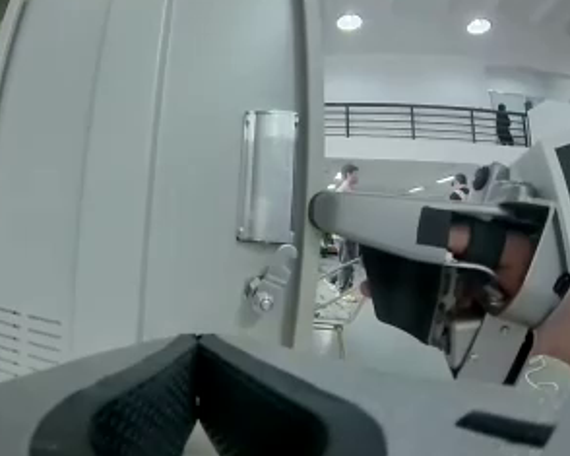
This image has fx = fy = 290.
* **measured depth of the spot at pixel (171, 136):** 174 mm.
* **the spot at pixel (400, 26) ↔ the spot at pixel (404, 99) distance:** 1449 mm.
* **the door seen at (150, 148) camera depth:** 164 mm.
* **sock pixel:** Not in view.
